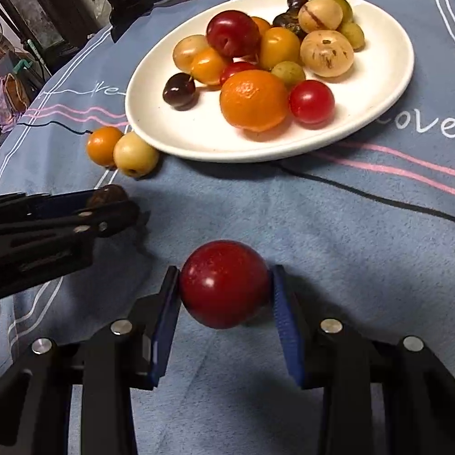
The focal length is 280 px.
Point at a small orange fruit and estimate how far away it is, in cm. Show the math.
Position in the image: (253, 99)
Edge pixels: (219, 101), (287, 101)
Apparent size = 287 - 219 = 68 px
True size ~ 4.3 cm
Distance from the camera = focal length * true size / apparent size = 280 * 4.3 / 68 = 17.7 cm
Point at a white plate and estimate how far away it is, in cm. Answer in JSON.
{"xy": [197, 134], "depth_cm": 21.4}
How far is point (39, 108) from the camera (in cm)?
40.9
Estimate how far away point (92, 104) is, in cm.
32.4
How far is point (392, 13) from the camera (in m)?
0.210
